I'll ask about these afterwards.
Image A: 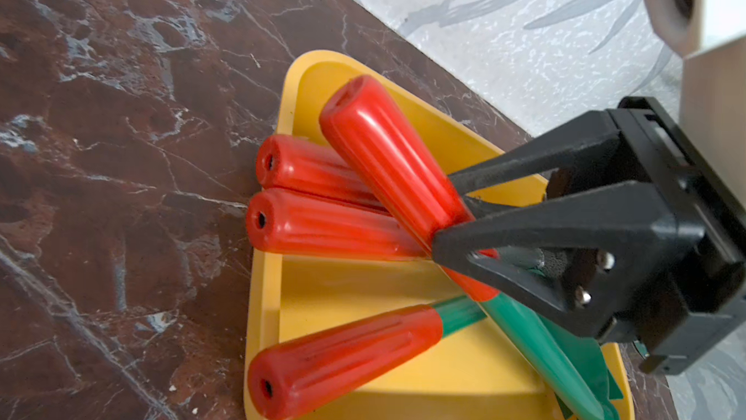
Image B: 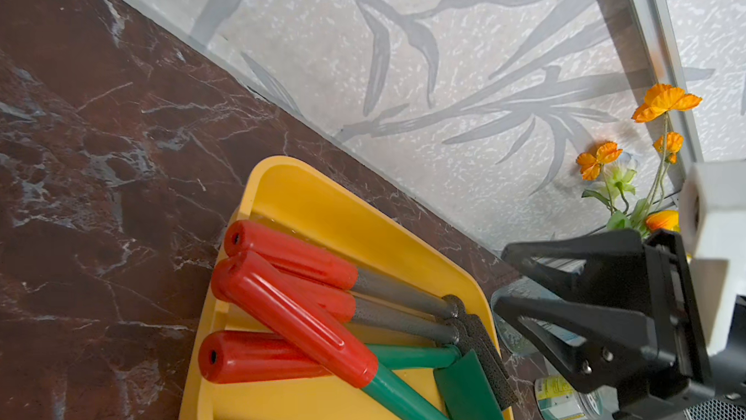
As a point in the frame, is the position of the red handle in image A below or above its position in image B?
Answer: above
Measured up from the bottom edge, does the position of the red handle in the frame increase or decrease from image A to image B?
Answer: decrease
